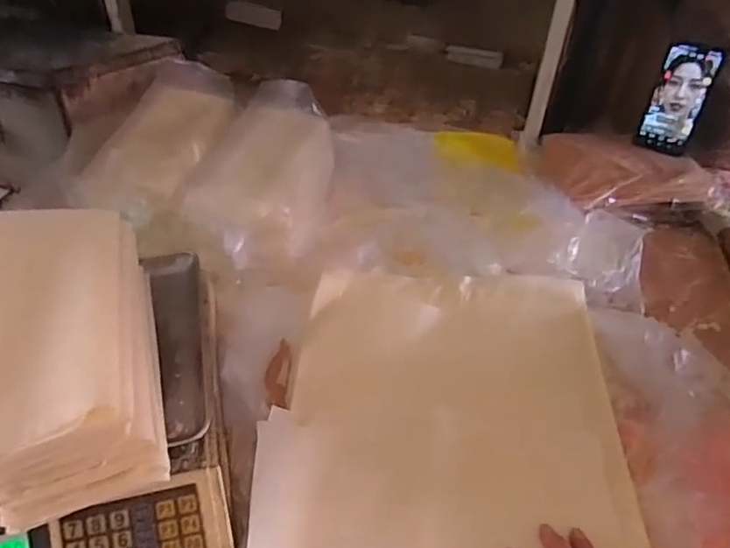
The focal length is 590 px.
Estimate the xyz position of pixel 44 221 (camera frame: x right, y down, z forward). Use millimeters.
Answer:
(-290, -48, 530)

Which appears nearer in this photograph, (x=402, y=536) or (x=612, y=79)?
(x=402, y=536)

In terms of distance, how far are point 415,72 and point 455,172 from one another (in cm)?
44.9

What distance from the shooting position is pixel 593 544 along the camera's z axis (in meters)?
0.501

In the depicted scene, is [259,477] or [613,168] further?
[613,168]

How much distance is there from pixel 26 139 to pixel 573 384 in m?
0.821

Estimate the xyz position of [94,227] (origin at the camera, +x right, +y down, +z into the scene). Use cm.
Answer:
(-24.7, -4.3, 53.4)

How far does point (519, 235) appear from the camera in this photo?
76.4 cm

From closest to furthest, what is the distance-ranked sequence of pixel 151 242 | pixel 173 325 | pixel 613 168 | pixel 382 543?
pixel 382 543
pixel 173 325
pixel 151 242
pixel 613 168

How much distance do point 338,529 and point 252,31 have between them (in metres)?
1.189

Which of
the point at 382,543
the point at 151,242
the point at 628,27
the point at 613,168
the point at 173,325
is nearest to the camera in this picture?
the point at 382,543

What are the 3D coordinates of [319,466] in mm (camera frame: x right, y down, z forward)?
(-42, 177, 539)

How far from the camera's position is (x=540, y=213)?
0.798m

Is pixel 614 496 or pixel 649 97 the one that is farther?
pixel 649 97

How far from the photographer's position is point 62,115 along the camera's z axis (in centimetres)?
79.4

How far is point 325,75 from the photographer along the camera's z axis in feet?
3.949

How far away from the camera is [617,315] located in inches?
27.13

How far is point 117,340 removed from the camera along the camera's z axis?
1.430 feet

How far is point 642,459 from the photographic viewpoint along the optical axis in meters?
0.578

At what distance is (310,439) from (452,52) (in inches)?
38.73

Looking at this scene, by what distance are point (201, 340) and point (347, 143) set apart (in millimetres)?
527

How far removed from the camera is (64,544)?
455mm

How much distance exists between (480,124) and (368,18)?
1.407 ft
